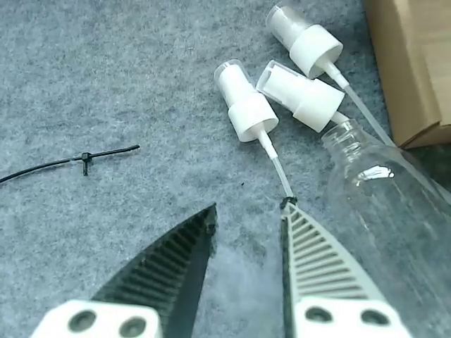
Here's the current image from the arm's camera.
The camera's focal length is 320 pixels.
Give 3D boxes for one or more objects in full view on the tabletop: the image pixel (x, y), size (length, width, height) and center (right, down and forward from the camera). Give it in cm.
- white spray nozzle: [249, 109]; [4.5, 2.1, 2.0]; [1.0, -3.7, 17.5] cm

